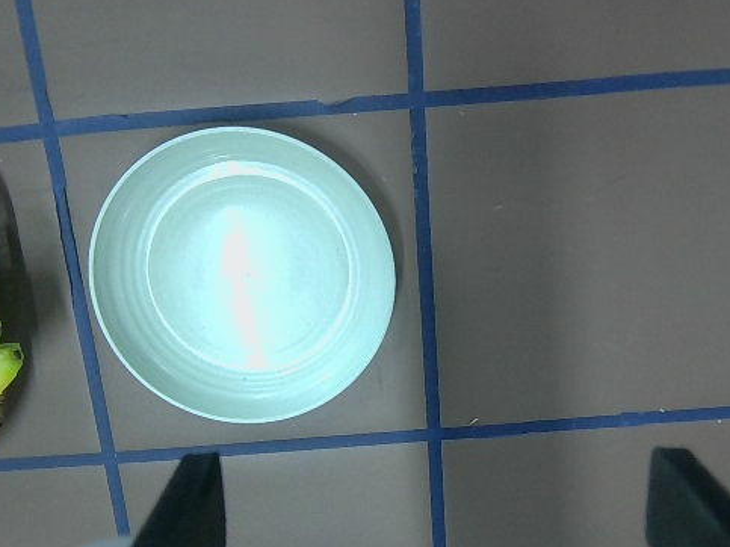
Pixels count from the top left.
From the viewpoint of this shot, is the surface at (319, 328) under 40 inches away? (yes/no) Yes
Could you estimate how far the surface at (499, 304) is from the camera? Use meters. About 0.489 meters.
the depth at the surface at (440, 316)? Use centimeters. Roughly 49.1 centimeters.
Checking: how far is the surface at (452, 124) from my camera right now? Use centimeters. About 46.0 centimeters.
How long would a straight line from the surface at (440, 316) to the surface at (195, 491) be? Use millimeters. Estimated: 375 millimeters.
